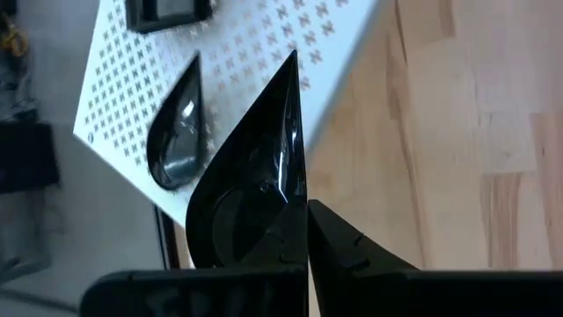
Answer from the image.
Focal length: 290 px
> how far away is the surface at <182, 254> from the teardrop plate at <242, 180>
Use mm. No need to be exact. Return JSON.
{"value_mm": 378}
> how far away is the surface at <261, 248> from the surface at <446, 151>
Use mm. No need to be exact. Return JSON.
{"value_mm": 264}
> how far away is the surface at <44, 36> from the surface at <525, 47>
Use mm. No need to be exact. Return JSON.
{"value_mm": 3104}
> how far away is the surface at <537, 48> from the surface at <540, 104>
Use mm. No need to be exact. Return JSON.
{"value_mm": 46}
